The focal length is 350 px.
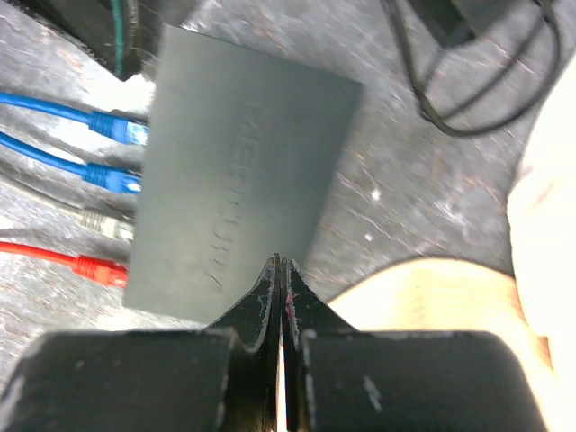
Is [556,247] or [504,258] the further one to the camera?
[504,258]

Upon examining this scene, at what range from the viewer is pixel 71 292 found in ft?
0.769

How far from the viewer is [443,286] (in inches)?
9.00

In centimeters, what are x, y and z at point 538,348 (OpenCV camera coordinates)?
(16.9, 8.8, 23.3)

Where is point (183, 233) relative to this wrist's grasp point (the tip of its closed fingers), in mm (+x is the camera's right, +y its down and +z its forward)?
(-56, -11, 48)

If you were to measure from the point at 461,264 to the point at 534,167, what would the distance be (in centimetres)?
7.4

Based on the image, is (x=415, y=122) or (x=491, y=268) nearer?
(x=415, y=122)

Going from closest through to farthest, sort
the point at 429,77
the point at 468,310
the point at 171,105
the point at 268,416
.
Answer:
the point at 268,416, the point at 171,105, the point at 429,77, the point at 468,310

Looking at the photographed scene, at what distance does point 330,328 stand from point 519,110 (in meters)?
0.201

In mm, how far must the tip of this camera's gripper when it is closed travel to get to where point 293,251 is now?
56

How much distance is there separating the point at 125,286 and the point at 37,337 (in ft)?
0.349

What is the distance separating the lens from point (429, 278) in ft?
0.757

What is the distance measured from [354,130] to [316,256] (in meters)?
0.084

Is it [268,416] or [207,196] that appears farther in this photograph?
[207,196]

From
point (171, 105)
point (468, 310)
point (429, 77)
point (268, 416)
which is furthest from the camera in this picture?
point (468, 310)

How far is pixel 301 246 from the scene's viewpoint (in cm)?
20.3

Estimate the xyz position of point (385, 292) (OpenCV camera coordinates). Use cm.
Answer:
(6.6, 5.1, 23.4)

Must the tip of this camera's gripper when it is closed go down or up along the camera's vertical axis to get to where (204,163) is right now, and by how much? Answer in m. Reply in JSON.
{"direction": "up", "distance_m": 0.049}

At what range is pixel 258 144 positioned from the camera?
0.598 ft

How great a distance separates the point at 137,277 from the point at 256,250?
0.072m

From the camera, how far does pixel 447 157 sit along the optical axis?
21.4 centimetres

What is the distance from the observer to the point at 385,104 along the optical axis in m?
0.202

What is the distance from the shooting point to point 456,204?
225 millimetres

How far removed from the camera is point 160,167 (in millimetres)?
184

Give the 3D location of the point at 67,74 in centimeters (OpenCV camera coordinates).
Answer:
(-11.9, -7.8, 18.9)

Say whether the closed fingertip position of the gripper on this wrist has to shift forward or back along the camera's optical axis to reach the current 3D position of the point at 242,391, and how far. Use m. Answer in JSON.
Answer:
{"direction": "back", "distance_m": 0.104}

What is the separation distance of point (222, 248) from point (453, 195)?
148mm
